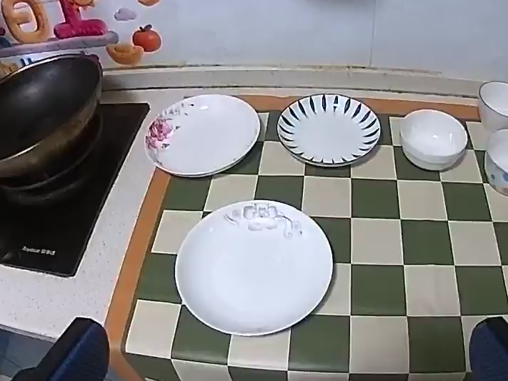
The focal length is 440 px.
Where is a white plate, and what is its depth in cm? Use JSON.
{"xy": [254, 268], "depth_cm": 58.9}
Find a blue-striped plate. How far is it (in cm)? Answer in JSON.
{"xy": [329, 129], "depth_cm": 76.6}
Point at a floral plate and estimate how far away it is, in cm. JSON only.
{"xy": [202, 134], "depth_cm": 77.5}
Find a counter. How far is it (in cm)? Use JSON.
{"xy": [113, 207], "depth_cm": 67.3}
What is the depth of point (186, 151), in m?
0.75
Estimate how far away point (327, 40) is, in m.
0.78
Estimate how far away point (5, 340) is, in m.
0.61
